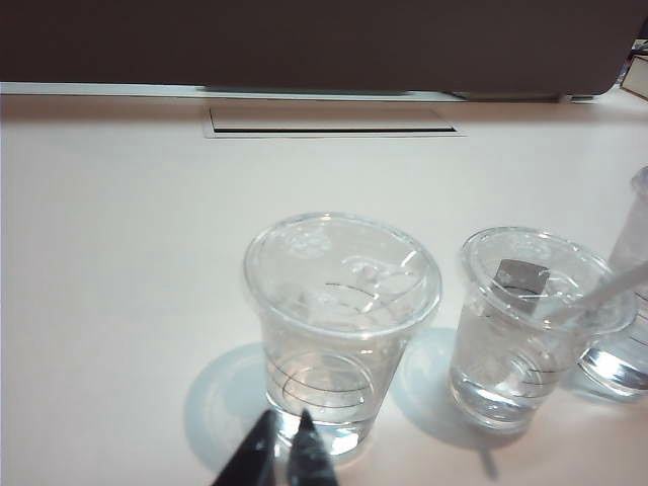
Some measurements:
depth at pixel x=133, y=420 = 28 cm.
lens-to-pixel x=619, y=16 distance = 84 cm.
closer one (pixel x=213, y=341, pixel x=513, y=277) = Pixel x=513, y=277.
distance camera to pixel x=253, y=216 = 48 cm.
